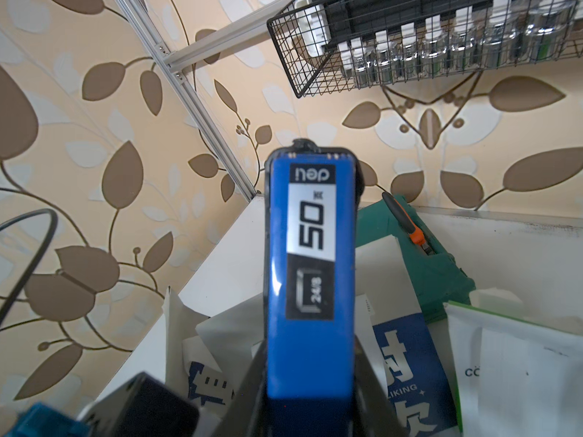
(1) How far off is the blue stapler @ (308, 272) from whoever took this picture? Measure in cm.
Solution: about 6.7 centimetres
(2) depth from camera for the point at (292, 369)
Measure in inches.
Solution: about 2.7 inches
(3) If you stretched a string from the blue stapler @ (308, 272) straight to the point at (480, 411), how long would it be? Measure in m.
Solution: about 0.224 metres
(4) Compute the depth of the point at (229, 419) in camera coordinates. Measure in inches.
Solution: about 2.5 inches
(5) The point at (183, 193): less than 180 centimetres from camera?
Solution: yep
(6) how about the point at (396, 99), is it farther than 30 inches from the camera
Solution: nope
